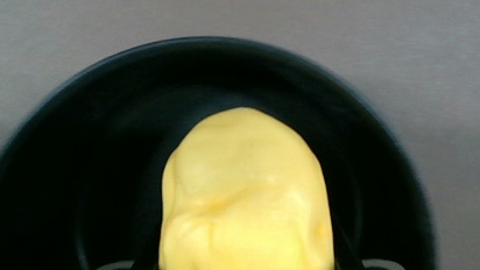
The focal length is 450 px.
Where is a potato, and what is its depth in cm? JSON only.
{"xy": [244, 224], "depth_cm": 12.1}
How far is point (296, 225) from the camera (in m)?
0.123
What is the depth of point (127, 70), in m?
0.176
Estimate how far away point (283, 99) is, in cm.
24.3
